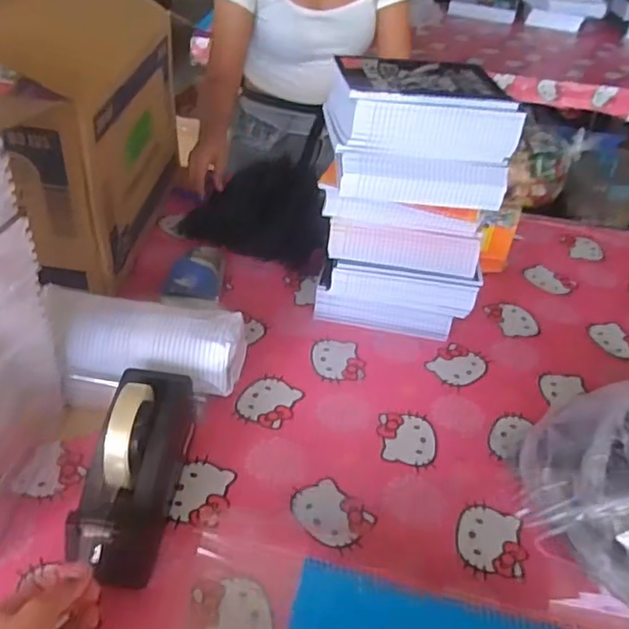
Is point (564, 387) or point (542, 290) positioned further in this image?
point (542, 290)

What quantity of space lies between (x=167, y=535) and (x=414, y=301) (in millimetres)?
457

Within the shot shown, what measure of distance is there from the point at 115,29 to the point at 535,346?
0.77 m

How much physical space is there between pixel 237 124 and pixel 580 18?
5.934ft

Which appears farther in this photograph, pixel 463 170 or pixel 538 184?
pixel 538 184

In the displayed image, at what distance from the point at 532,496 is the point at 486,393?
18.9cm

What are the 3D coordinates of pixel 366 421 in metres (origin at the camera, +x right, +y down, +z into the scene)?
(0.066, 0.136, 0.784)

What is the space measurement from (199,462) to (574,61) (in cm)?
223.1

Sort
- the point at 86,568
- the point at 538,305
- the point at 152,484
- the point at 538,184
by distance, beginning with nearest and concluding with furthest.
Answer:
the point at 86,568
the point at 152,484
the point at 538,305
the point at 538,184

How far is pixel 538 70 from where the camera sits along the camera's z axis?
2135 mm

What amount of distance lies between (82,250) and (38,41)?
28.3 cm

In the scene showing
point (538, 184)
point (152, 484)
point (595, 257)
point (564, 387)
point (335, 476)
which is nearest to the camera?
point (152, 484)

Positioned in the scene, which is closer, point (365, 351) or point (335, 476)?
point (335, 476)

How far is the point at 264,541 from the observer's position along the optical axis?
2.115 ft

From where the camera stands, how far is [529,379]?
0.88 m

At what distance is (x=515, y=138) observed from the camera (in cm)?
73.0

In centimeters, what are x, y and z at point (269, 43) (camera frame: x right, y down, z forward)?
(-9.6, -58.3, 132.8)

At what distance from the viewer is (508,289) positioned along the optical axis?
1048 mm

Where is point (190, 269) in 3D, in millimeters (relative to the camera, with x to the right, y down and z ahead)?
(-183, -66, 907)

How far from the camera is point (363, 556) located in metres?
0.64

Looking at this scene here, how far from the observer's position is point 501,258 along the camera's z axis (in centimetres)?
107.8

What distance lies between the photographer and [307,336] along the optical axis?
0.91 meters

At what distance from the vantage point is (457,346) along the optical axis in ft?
3.00
